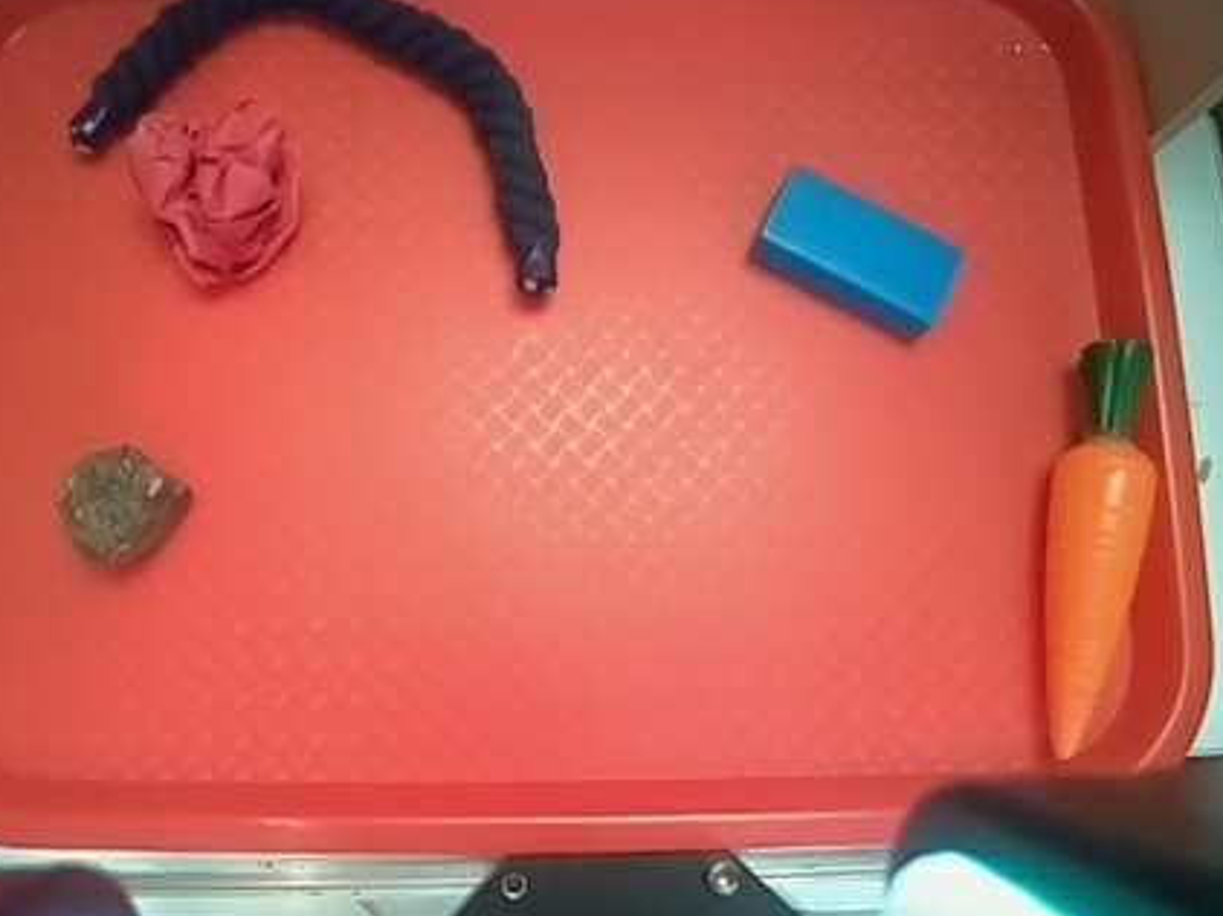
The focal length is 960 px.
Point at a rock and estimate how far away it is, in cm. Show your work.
Position in the image: (123, 502)
Edge pixels: (69, 469), (161, 541)
Size in the image = sqrt((161 - 69)**2 + (541 - 469)**2) = 117 px
Real size ~ 3.3 cm
Distance = focal length * real size / size in the image = 960 * 3.3 / 117 = 27.1 cm
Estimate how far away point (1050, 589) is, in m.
0.29
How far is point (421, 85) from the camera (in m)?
0.32
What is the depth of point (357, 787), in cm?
28.4
